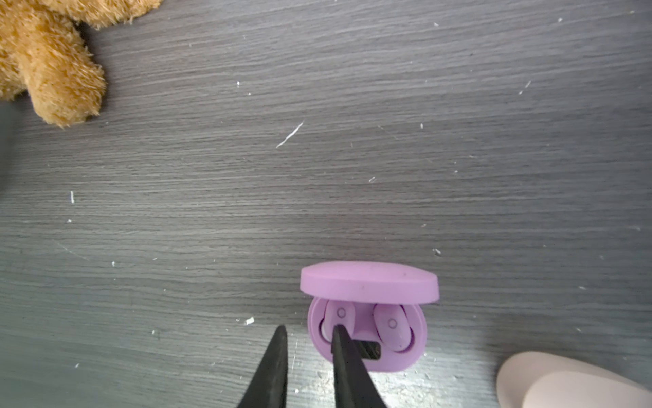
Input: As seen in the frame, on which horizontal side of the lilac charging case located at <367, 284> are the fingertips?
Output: left
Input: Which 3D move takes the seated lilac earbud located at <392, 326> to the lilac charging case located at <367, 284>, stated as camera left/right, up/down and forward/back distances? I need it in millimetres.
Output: left by 18, up by 26, back by 23
